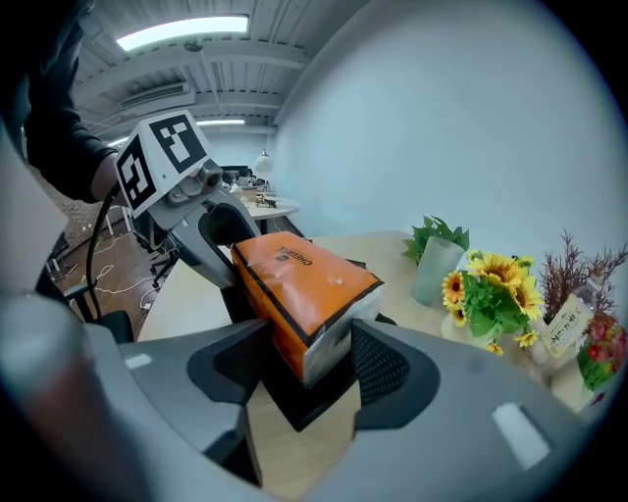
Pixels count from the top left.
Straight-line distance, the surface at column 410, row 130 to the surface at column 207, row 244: 1.15 m.
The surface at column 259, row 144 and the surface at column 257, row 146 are 0.10 m apart.
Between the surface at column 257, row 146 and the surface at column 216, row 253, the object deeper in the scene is the surface at column 257, row 146.
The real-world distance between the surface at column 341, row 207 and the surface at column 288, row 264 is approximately 1.47 m.
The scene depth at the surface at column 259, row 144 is 4.56 m.
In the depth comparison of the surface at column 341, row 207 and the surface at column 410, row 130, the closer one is the surface at column 410, row 130.
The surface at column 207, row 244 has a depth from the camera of 0.13 m.
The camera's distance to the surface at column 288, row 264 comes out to 0.12 m.
